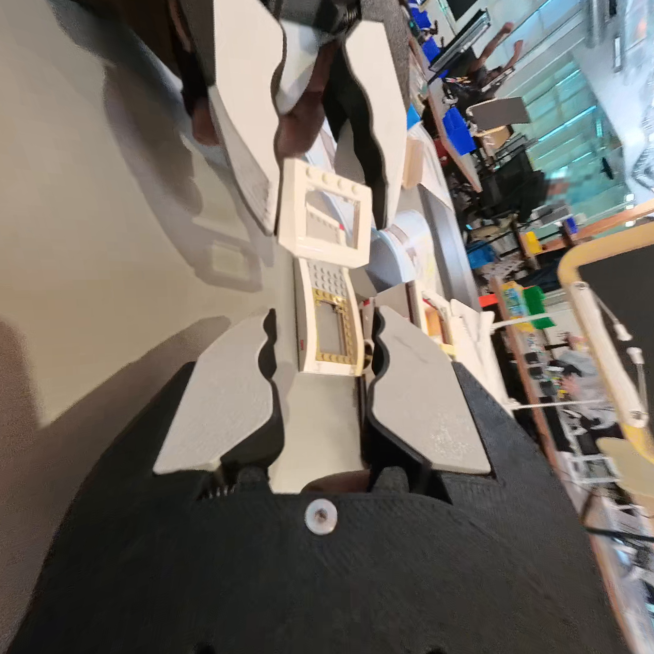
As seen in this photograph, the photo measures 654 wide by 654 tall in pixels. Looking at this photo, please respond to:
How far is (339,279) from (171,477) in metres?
0.224

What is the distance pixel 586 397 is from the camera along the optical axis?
1764mm

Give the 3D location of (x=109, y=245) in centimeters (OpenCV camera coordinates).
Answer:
(-11.3, -4.2, 14.2)

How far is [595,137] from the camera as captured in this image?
4.780 m

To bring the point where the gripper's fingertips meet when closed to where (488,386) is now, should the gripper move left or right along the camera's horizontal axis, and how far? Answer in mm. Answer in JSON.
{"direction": "right", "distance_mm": 264}

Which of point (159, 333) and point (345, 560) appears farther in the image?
point (159, 333)

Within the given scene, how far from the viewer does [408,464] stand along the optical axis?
65mm

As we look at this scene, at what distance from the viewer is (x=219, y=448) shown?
65 mm

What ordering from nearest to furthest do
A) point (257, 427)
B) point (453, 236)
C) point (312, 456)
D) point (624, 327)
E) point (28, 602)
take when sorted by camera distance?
point (257, 427), point (28, 602), point (312, 456), point (624, 327), point (453, 236)

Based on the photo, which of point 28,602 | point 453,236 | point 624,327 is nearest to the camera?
point 28,602

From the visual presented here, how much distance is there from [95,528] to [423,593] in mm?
59

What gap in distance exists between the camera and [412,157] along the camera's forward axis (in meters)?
0.547

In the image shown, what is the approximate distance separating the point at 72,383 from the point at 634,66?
727.0 centimetres

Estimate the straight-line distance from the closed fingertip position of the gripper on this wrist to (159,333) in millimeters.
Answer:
89

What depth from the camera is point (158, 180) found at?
17.2cm

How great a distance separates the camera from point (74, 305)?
0.413 feet

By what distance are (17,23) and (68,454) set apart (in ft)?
0.720

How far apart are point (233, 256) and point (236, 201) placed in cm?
5.0

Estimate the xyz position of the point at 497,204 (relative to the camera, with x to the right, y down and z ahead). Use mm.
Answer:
(2154, -1544, 3461)

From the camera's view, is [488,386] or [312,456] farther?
[488,386]

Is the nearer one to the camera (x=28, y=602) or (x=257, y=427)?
(x=257, y=427)

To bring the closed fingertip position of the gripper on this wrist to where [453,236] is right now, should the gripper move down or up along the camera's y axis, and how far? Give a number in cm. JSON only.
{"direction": "up", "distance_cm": 19.2}

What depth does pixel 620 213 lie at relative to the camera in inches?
177.61

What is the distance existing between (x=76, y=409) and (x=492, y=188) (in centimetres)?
438.7

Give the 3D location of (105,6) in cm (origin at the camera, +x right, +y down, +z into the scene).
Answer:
(-13.8, -19.9, 17.0)

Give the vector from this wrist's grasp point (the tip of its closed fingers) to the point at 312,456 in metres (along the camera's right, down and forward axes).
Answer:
(-0.009, 0.098, 0.045)

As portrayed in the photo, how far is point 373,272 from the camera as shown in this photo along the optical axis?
1.063 feet
